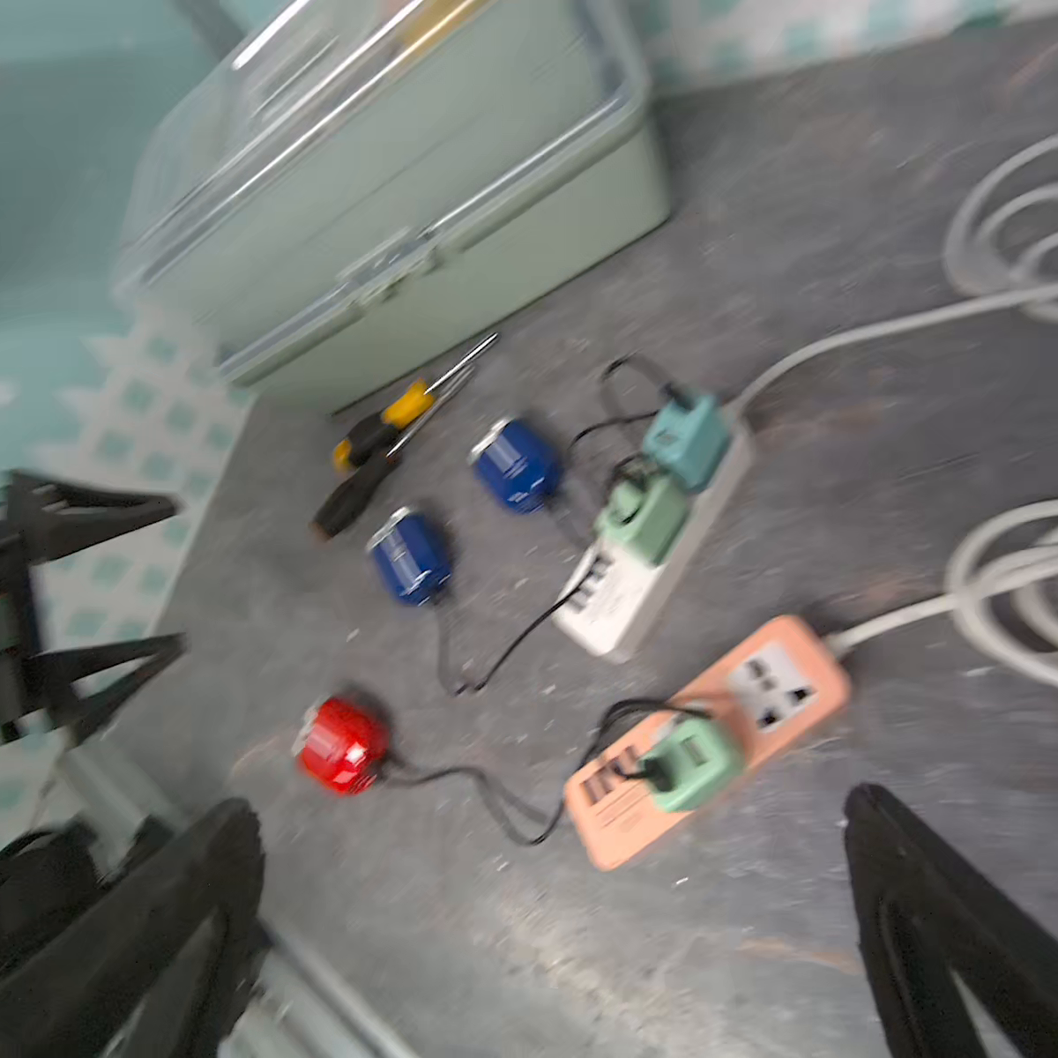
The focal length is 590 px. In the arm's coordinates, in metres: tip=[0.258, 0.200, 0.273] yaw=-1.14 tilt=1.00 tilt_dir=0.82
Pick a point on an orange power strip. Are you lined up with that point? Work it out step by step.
Orange power strip: at (778, 685)
Going straight down, the gripper lands at: (810, 824)
Gap right in the picture ~ -0.001 m
Gap up in the picture ~ 0.061 m
Picture right, in the arm's axes = (cos(yaw), sin(yaw)) = (cos(-1.14), sin(-1.14)) = (0.418, -0.909)
Picture up, in the arm's axes = (-sin(yaw), cos(yaw)) = (0.909, 0.418)
Move = gap right * picture right + gap up * picture up = -0.001 * (0.418, -0.909) + 0.061 * (0.909, 0.418) = (0.055, 0.026) m
Goal = tip + move = (0.258, 0.200) + (0.055, 0.026) = (0.313, 0.226) m
Distance to move = sqrt(0.055**2 + 0.026**2) = 0.061 m
Lined up (within 0.02 m)? 0.061 >= 0.02, so no
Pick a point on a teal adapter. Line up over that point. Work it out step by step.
Teal adapter: at (684, 443)
Going straight down, the gripper lands at: (810, 824)
Gap right in the picture ~ -0.022 m
Gap up in the picture ~ 0.174 m
Picture right, in the arm's axes = (cos(yaw), sin(yaw)) = (cos(-1.14), sin(-1.14)) = (0.418, -0.909)
Picture up, in the arm's axes = (-sin(yaw), cos(yaw)) = (0.909, 0.418)
Move = gap right * picture right + gap up * picture up = -0.022 * (0.418, -0.909) + 0.174 * (0.909, 0.418) = (0.149, 0.093) m
Goal = tip + move = (0.258, 0.200) + (0.149, 0.093) = (0.407, 0.293) m
Distance to move = sqrt(0.149**2 + 0.093**2) = 0.176 m
Lined up already (within 0.02 m)? 0.176 >= 0.02, so no
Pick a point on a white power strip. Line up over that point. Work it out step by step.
White power strip: at (607, 619)
Going straight down, the gripper lands at: (810, 824)
Gap right in the picture ~ -0.092 m
Gap up in the picture ~ 0.103 m
Picture right, in the arm's axes = (cos(yaw), sin(yaw)) = (cos(-1.14), sin(-1.14)) = (0.418, -0.909)
Picture up, in the arm's axes = (-sin(yaw), cos(yaw)) = (0.909, 0.418)
Move = gap right * picture right + gap up * picture up = -0.092 * (0.418, -0.909) + 0.103 * (0.909, 0.418) = (0.055, 0.127) m
Goal = tip + move = (0.258, 0.200) + (0.055, 0.127) = (0.313, 0.327) m
Distance to move = sqrt(0.055**2 + 0.127**2) = 0.138 m
Lined up already (within 0.02 m)? 0.138 >= 0.02, so no
